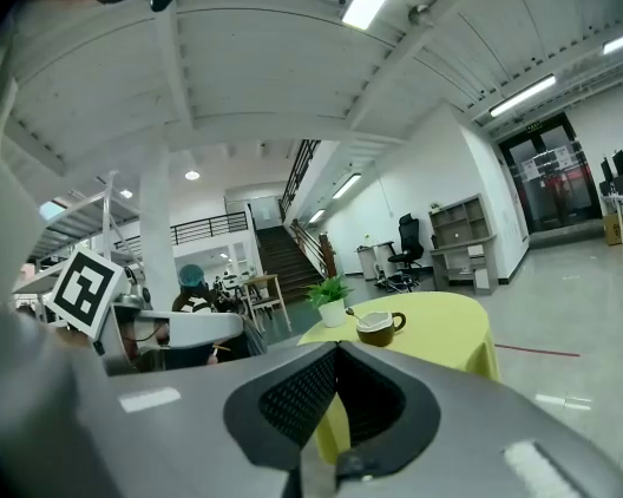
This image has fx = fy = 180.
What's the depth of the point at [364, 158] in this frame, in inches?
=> 134.6 in.
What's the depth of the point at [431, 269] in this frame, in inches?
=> 99.4 in.
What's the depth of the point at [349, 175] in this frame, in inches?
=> 159.9 in.
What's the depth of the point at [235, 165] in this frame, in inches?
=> 277.9 in.
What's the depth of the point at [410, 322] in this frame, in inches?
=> 18.6 in.
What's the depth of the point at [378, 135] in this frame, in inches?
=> 93.5 in.
